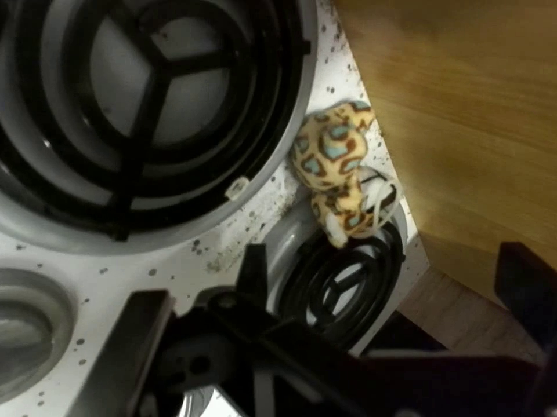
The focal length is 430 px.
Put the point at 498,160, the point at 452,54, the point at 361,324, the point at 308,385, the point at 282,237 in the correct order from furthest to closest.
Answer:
the point at 361,324 > the point at 282,237 > the point at 498,160 > the point at 452,54 > the point at 308,385

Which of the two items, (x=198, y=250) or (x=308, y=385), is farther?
(x=198, y=250)

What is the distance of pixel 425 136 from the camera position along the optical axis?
198 millimetres

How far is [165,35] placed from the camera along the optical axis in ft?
0.432

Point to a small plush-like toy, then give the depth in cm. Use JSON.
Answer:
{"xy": [335, 157], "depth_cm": 16.2}

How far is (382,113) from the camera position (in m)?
0.209

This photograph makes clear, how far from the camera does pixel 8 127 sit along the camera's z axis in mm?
118

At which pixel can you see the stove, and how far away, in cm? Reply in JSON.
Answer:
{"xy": [172, 260], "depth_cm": 17.9}

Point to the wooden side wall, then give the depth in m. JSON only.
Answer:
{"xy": [520, 145], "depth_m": 0.155}

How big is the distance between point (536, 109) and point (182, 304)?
0.160 m

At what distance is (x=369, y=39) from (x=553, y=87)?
0.073 meters

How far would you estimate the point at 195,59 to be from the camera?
13.8 centimetres

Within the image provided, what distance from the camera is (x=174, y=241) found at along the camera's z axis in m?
0.164

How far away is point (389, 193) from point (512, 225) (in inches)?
2.86

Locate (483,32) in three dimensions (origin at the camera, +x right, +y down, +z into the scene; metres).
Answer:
(0.064, -0.055, 0.128)

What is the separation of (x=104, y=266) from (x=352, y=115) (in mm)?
117

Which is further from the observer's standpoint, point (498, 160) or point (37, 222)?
point (498, 160)

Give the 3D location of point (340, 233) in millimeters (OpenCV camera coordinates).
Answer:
(26, 11, 180)

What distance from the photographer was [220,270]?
0.648 ft

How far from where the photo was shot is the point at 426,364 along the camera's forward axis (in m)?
0.088
